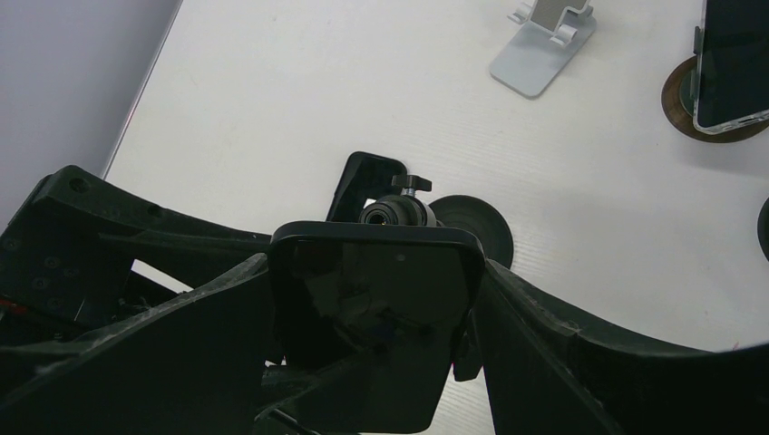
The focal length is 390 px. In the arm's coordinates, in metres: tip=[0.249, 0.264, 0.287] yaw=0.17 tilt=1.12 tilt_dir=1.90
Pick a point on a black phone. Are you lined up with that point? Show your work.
Black phone: at (377, 283)
Where the gripper would land if lowered straight down: (374, 263)
Gap right in the picture ≈ 0.006 m
Gap up in the picture ≈ -0.008 m
Picture right, in the arm's axes = (cos(yaw), sin(yaw)) = (cos(0.17), sin(0.17)) = (0.986, 0.169)
Picture up, in the arm's axes = (-sin(yaw), cos(yaw)) = (-0.169, 0.986)
Move = gap right × picture right + gap up × picture up = 0.006 × (0.986, 0.169) + (-0.008) × (-0.169, 0.986) = (0.007, -0.007) m
Goal = tip + move = (0.249, 0.264) + (0.007, -0.007) = (0.256, 0.257) m
Length of the move = √(0.007² + (-0.007)²) = 0.010 m
Lined up (within 0.02 m)? 0.010 < 0.02, so yes
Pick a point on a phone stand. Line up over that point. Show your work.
Phone stand: at (553, 33)
Where the gripper would land if lowered straight down: (374, 263)
Gap right in the picture ≈ 0.105 m
Gap up in the picture ≈ 0.246 m
Picture right, in the arm's axes = (cos(yaw), sin(yaw)) = (cos(0.17), sin(0.17)) = (0.986, 0.169)
Picture up, in the arm's axes = (-sin(yaw), cos(yaw)) = (-0.169, 0.986)
Move = gap right × picture right + gap up × picture up = 0.105 × (0.986, 0.169) + 0.246 × (-0.169, 0.986) = (0.062, 0.260) m
Goal = tip + move = (0.249, 0.264) + (0.062, 0.260) = (0.311, 0.524) m
Length of the move = √(0.062² + 0.260²) = 0.267 m
Already lined up (within 0.02 m)? 0.267 ≥ 0.02, so no
